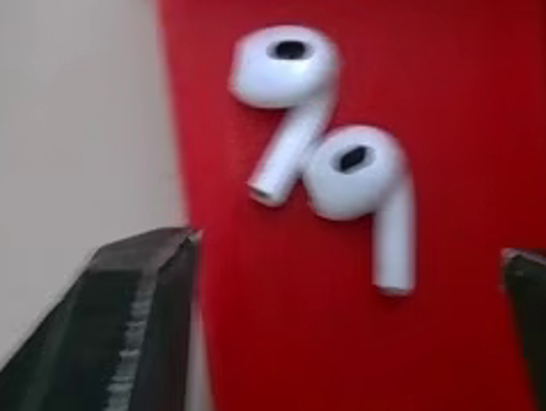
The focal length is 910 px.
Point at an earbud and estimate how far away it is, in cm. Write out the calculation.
Position in the image: (356, 175)
Endpoints: (315, 210), (414, 210)
Size in the image = 414 − 315 = 99 px
Real size ≈ 1.8 cm
Depth = focal length × real size ÷ size in the image = 910 × 1.8 ÷ 99 = 16.5 cm
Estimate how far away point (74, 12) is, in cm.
15.4
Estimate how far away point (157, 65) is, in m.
0.157
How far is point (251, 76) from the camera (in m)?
0.154
